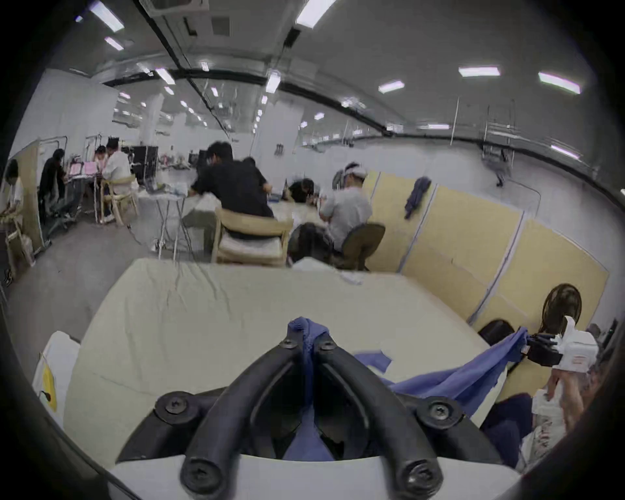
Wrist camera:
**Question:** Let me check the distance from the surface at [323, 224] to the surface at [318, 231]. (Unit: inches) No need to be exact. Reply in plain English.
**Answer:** Going straight from the surface at [323, 224] to the surface at [318, 231] covers 8 inches.

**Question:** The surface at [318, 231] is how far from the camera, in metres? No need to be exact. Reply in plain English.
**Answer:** In this image, the depth of the surface at [318, 231] is roughly 1.77 metres.

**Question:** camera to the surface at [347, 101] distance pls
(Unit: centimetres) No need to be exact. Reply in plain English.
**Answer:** Along the camera's viewing axis, the surface at [347, 101] is 530 centimetres out.

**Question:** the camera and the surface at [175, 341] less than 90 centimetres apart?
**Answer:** Yes

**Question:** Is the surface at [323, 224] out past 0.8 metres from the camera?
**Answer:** Yes

